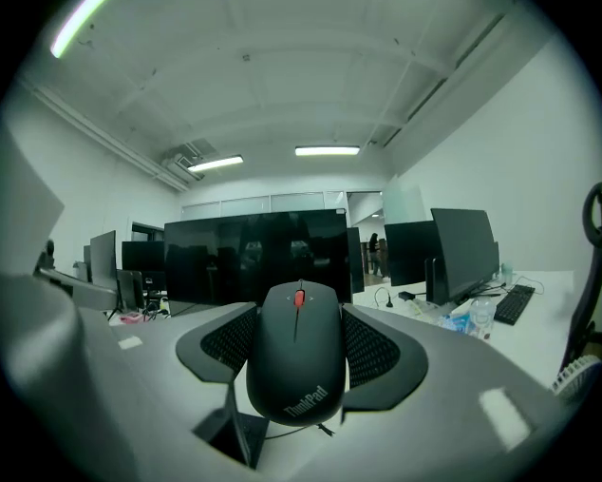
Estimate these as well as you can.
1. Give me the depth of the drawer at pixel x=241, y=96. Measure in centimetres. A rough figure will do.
No drawer visible.
2. Estimate how far from the lens the spot at pixel x=231, y=186 is. Measure in centimetres. A rough figure will do.
296 cm.
3. How distant is the spot at pixel x=331, y=298 from the spot at pixel x=257, y=118 (centimetres)? A rough figure will do.
296 cm.
4. Give a pixel on the computer mouse, and its distance along the optical axis in centimetres.
x=295, y=354, 8 cm
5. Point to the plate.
Not in view.
